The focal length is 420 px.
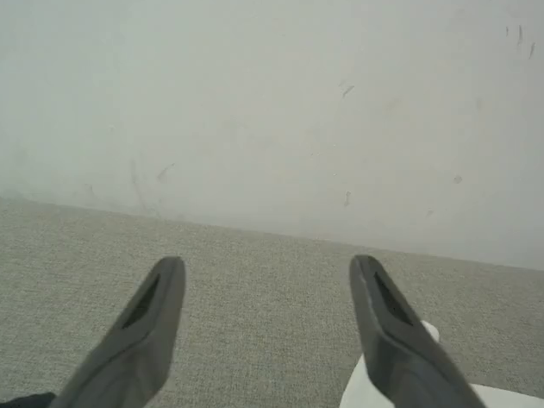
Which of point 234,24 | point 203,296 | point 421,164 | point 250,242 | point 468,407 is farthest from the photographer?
point 421,164

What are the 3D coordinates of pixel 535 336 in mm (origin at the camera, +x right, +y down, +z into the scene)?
(192, 97, 303)

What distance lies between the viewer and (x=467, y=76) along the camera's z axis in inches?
17.92

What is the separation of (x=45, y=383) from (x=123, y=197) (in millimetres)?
359

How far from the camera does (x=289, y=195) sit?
53.7 cm

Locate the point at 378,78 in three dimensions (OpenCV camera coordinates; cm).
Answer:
(11.5, -13.5, 46.3)

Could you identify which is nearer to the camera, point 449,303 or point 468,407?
point 468,407

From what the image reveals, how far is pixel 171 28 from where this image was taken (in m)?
0.45

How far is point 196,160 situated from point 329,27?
21.6 cm

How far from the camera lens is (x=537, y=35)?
0.43 m

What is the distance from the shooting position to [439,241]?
0.55m

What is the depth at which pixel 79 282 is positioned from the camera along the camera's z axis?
29.7 centimetres

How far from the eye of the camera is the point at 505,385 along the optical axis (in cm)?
25.3

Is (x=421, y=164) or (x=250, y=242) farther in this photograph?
(x=421, y=164)

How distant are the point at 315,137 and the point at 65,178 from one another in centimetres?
31.7

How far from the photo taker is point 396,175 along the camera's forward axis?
51.5 cm

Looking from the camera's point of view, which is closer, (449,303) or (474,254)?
(449,303)

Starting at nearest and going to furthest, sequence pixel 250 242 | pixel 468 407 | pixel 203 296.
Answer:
pixel 468 407, pixel 203 296, pixel 250 242

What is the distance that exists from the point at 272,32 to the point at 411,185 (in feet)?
0.79

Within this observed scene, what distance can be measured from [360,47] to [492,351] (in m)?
0.32

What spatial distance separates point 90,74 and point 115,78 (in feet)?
0.09

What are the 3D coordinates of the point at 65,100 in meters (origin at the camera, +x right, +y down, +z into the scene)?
(-0.238, -0.119, 0.498)

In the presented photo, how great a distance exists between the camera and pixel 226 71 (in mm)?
470
